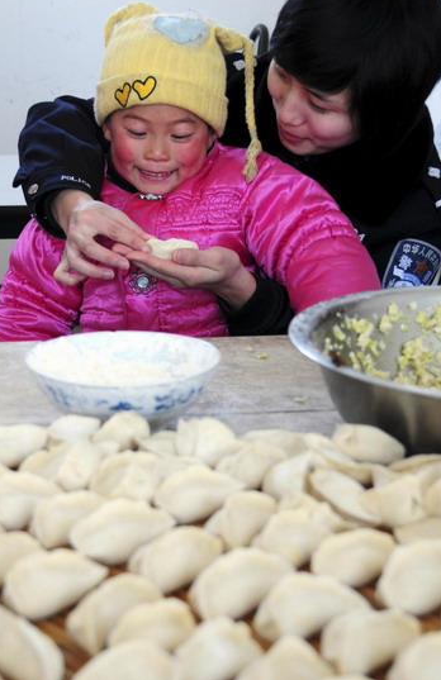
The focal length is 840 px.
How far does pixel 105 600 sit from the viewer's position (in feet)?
1.87

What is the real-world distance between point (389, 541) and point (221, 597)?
0.47ft

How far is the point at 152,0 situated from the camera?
4.15 metres

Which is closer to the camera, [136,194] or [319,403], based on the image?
[319,403]

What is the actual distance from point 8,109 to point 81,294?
287 cm

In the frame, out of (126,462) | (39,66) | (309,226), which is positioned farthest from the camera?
(39,66)

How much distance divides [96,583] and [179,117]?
3.35 feet

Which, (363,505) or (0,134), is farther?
(0,134)

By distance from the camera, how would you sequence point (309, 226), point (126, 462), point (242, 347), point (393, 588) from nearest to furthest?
point (393, 588) → point (126, 462) → point (242, 347) → point (309, 226)

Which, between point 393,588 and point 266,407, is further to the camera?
point 266,407

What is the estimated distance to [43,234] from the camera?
5.32 feet

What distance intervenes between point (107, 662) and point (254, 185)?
117cm

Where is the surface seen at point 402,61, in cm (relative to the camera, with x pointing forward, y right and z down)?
(133, 29, -45)

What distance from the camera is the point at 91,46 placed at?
4139 mm

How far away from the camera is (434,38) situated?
1.36 meters

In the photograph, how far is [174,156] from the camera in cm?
148

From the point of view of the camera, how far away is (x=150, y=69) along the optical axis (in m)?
1.44

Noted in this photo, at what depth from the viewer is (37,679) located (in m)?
0.51

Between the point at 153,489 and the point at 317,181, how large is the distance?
1.11m

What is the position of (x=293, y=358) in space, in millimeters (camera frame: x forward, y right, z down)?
(1175, 102, 27)

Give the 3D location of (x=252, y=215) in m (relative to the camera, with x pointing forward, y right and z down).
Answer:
(1.54, 0.06, -0.23)

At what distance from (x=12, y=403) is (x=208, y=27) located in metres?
0.87

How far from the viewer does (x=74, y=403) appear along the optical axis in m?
0.86
